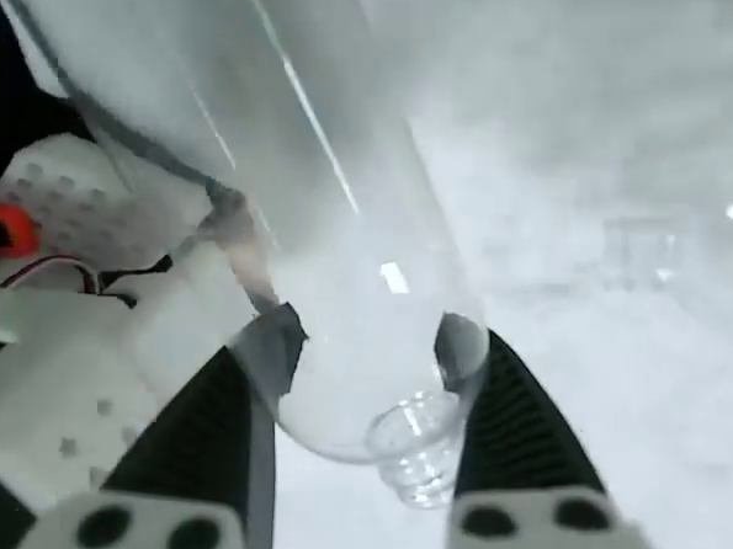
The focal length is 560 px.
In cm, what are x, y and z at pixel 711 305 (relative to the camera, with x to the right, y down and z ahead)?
(9.9, 0.9, 16.1)

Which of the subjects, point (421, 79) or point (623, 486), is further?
point (623, 486)

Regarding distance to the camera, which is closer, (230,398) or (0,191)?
(230,398)

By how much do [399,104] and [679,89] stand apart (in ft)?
0.22

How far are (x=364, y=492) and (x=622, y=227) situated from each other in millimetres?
155

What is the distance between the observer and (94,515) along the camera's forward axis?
2.88 inches

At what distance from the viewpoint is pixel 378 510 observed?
246 mm

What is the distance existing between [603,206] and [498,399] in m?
0.08

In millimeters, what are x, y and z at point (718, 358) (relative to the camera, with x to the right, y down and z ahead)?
(106, 25, 170)

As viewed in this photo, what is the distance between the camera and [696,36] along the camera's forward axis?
12.7 cm

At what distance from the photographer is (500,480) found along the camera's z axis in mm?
87

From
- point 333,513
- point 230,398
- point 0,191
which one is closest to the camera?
point 230,398

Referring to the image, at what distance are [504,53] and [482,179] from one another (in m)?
0.03

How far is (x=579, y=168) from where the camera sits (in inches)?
5.85

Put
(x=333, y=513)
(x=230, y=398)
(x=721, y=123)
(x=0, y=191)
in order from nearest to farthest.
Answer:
(x=230, y=398) → (x=721, y=123) → (x=0, y=191) → (x=333, y=513)

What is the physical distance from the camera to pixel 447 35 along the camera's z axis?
138 mm

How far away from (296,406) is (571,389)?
11.3cm

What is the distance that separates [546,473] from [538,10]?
0.10 meters

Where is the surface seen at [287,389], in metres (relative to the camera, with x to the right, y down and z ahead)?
(-0.016, 0.023, 0.112)

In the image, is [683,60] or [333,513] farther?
[333,513]

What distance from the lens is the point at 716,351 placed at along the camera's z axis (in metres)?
0.17

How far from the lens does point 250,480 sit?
87 millimetres

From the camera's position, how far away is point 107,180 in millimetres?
175
